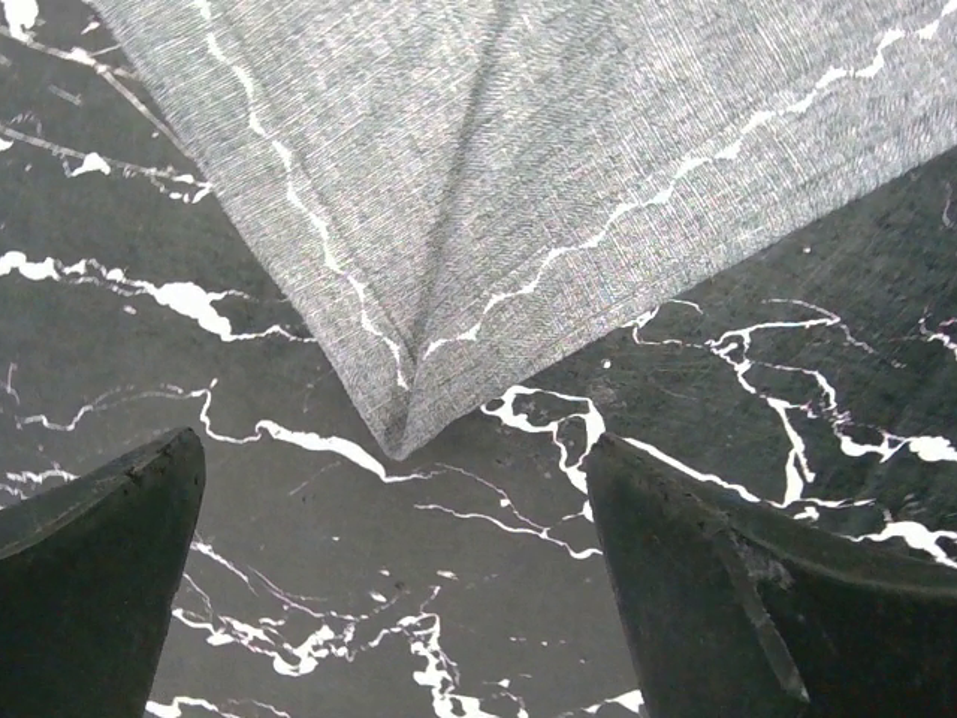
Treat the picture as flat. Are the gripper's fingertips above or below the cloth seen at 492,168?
below
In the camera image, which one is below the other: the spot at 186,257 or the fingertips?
the fingertips
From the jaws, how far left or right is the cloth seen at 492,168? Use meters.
0.029 m to the right
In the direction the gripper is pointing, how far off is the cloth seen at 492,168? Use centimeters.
8.9 cm
